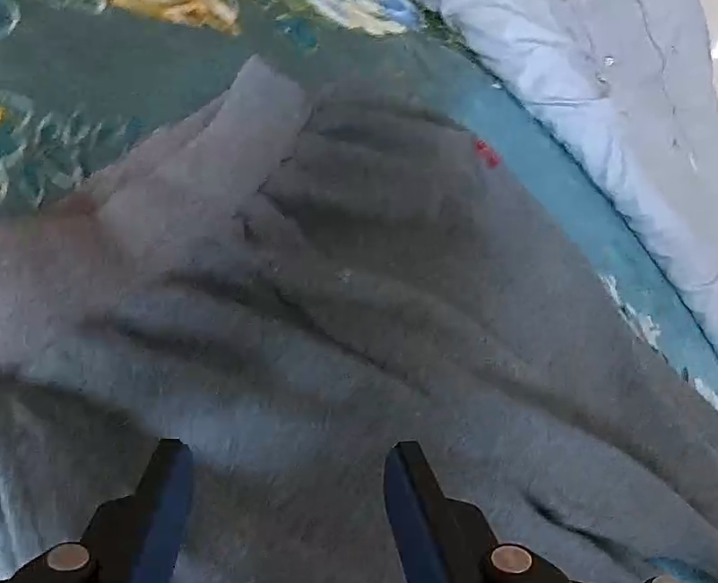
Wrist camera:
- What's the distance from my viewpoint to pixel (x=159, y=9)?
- The camera sees pixel (x=159, y=9) at a depth of 0.293m.
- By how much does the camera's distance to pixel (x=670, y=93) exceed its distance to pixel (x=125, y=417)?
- How much farther pixel (x=670, y=93) is than pixel (x=125, y=417) from the camera: 0.704m.
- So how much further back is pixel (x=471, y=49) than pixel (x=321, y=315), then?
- The distance from the camera to pixel (x=471, y=49) minus the distance to pixel (x=321, y=315) comes out to 0.307m.
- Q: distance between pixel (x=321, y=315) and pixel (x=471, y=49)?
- Measured point to point, pixel (x=321, y=315) and pixel (x=471, y=49) are 0.420m apart.
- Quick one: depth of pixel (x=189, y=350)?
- The estimated depth of pixel (x=189, y=350) from the camera is 0.168m.
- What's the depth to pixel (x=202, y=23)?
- Pixel (x=202, y=23) has a depth from the camera of 0.307m.
